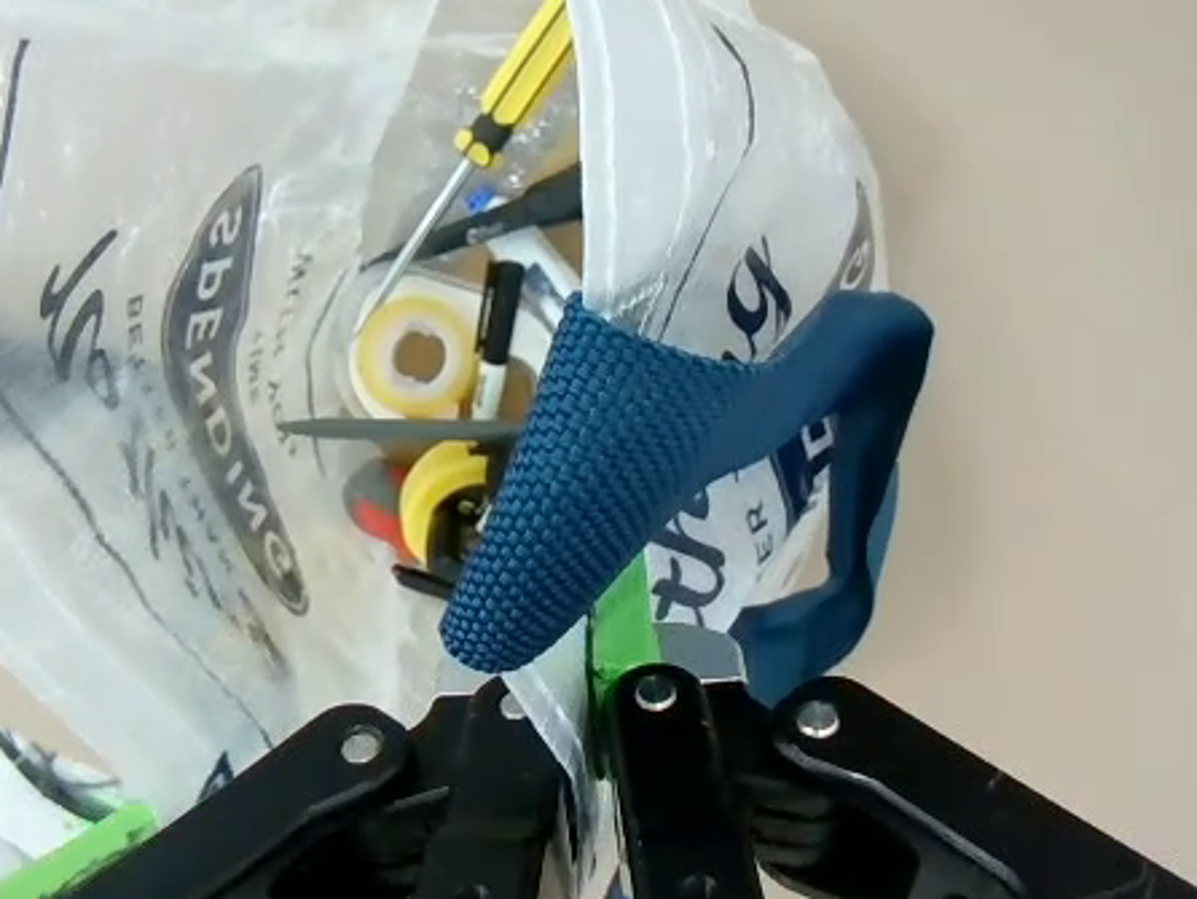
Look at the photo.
Query: Can I get the width of the yellow tape roll near (417,339)? Measure in cm. Format: JSON
Result: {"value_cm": 4.8}
